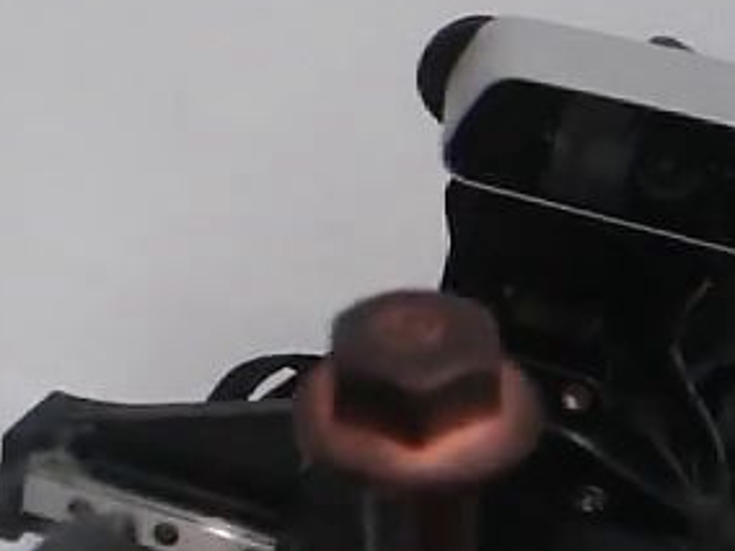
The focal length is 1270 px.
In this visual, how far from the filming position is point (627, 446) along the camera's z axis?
218mm

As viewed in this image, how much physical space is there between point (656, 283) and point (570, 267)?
0.016 metres

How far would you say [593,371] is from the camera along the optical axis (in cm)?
23.0

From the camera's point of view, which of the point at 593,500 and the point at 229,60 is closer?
the point at 593,500

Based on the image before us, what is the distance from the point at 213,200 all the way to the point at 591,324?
478mm

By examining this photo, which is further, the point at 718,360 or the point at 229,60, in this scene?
the point at 229,60

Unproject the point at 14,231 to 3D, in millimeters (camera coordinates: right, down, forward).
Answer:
(-193, -24, 704)

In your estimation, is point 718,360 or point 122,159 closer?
point 718,360

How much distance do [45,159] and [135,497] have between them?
19.45 inches

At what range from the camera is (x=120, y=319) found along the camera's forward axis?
72.0cm

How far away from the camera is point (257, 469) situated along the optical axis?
0.698 feet

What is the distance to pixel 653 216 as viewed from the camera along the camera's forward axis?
8.75 inches

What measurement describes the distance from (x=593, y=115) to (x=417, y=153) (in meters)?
0.467

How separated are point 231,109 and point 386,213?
0.332 feet

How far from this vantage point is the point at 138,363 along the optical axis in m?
0.730

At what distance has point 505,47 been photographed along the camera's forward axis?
22.9 centimetres

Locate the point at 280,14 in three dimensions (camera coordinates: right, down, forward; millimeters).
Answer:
(-45, -135, 657)

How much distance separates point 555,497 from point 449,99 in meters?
0.075

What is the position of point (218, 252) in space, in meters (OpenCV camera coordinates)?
(-0.082, -0.013, 0.709)

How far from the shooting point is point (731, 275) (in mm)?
225

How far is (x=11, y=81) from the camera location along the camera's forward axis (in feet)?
2.206
